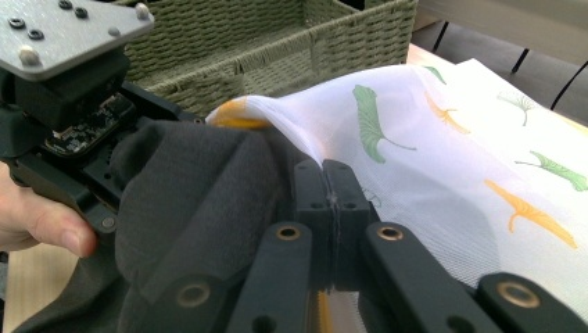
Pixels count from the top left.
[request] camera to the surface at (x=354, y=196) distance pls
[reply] 0.085 m
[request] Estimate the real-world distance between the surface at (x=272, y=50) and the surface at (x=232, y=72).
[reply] 0.045 m
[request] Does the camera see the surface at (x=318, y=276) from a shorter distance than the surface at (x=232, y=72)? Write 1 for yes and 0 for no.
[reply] 1
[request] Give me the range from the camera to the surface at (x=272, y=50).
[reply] 0.292 m
